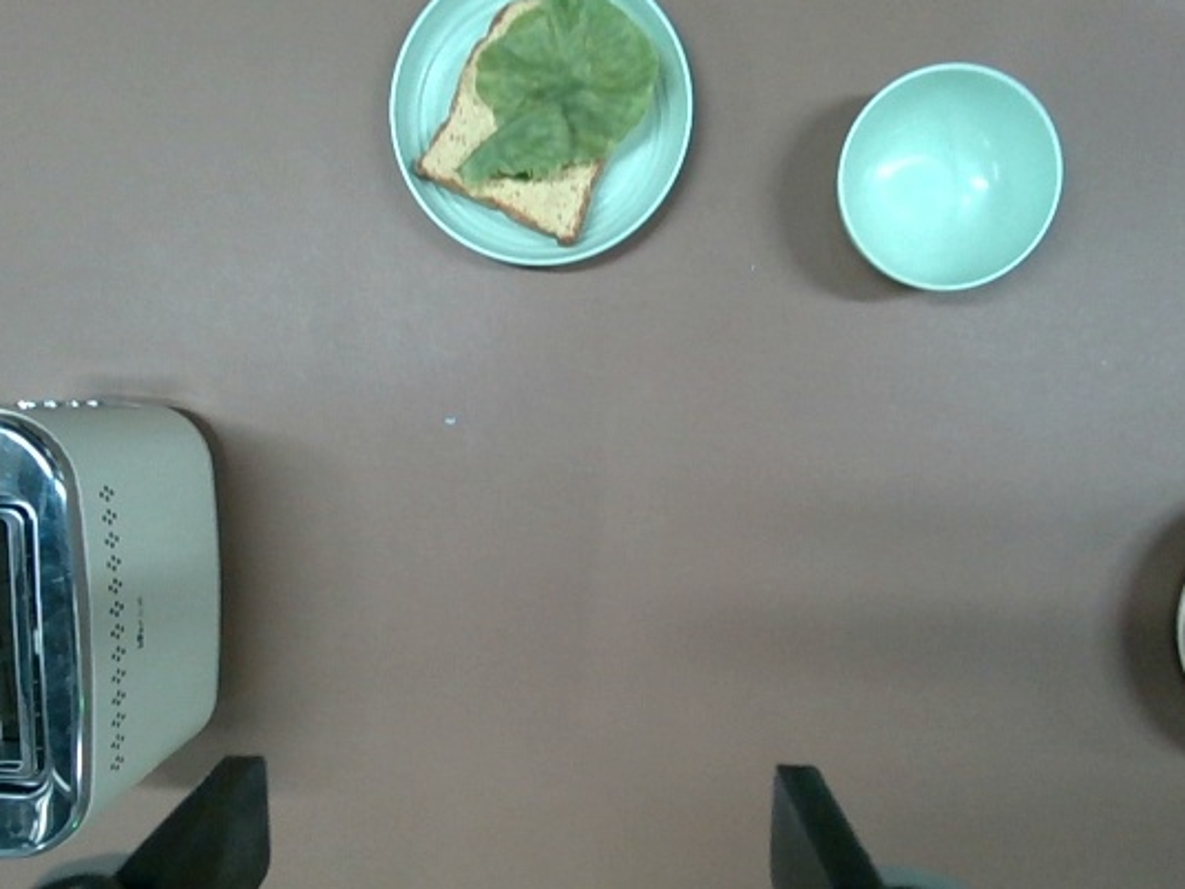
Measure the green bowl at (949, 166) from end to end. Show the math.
Physical size ≈ 13.7 cm
Edge pixels: (950, 65), (950, 288)
Size in pixels = 288 - 65 = 223 px
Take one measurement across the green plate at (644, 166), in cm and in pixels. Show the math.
Physical size ≈ 20.0 cm
Edge pixels: (390, 108), (690, 108)
Size in pixels = 690 - 390 = 300 px
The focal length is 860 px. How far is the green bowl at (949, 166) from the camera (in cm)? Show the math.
Depth = focal length × physical size / size in pixels = 860 × 13.7 / 223 = 52.8 cm
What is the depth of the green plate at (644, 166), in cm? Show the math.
Depth = focal length × physical size / size in pixels = 860 × 20.0 / 300 = 57.3 cm
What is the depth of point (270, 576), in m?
0.622
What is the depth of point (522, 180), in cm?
56.8
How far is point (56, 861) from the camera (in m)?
0.652
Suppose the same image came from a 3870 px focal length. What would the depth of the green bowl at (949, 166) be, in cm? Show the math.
Depth = focal length × physical size / size in pixels = 3870 × 13.7 / 223 = 237.8 cm
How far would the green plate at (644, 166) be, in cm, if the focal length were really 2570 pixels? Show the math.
Depth = focal length × physical size / size in pixels = 2570 × 20.0 / 300 = 171.3 cm
